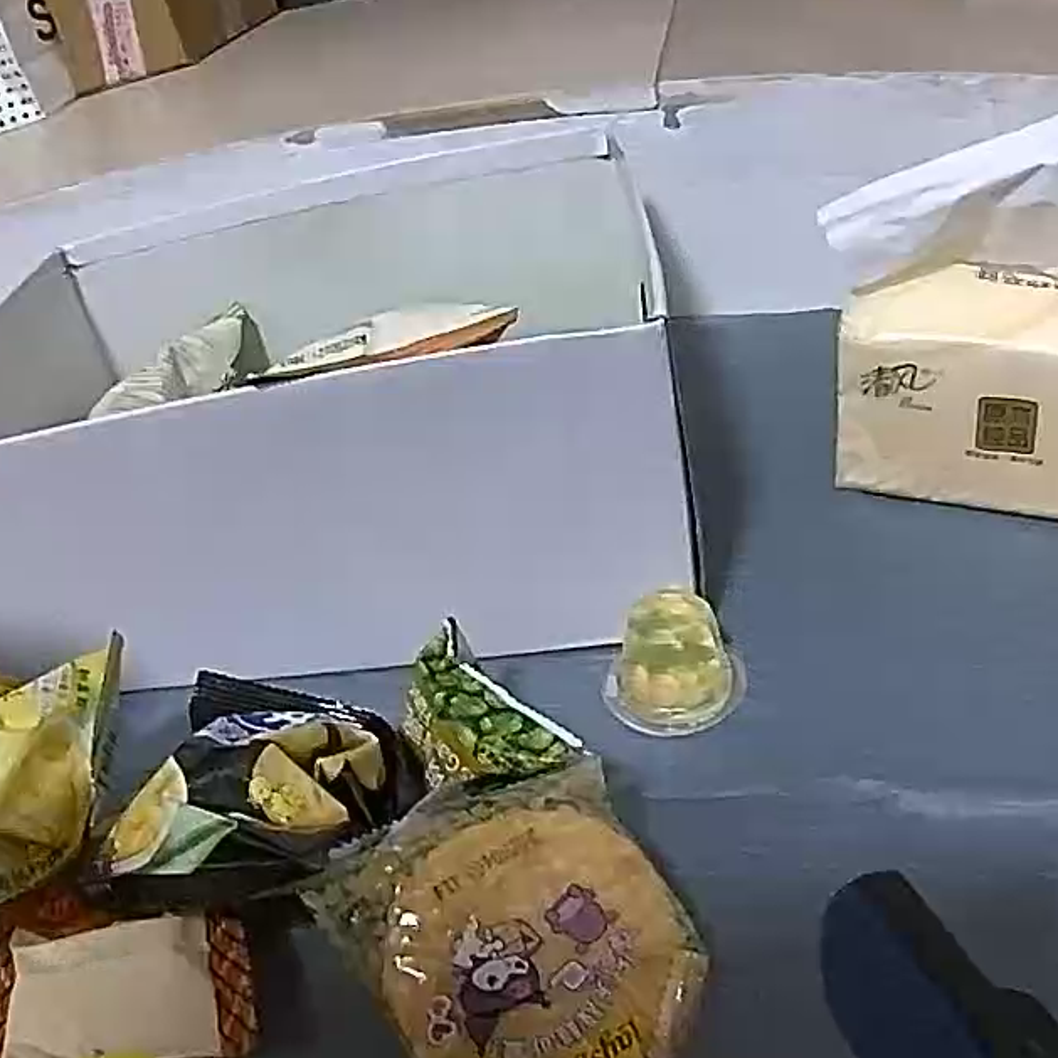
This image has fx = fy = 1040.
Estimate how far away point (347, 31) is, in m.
0.753
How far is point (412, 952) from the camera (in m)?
0.240
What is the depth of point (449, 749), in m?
0.290
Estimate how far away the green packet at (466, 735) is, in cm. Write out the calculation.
Actual size ≈ 3.3 cm
Opposite edges: (429, 775), (509, 691)
Size in the image = √((509 − 429)² + (775 − 691)²) = 116 px
Depth = focal length × actual size ÷ size in the image = 1040 × 3.3 ÷ 116 = 29.6 cm
